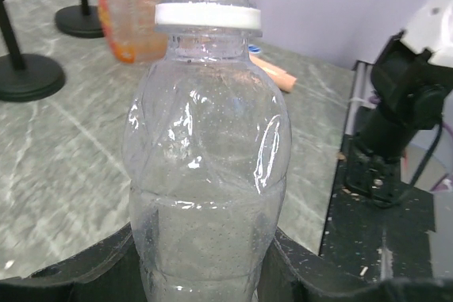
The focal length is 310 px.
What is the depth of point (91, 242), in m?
0.293
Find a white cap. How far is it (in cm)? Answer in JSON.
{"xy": [170, 13], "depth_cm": 8.0}
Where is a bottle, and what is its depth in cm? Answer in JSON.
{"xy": [206, 142], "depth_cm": 8.3}
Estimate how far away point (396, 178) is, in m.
0.401
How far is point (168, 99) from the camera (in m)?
0.085
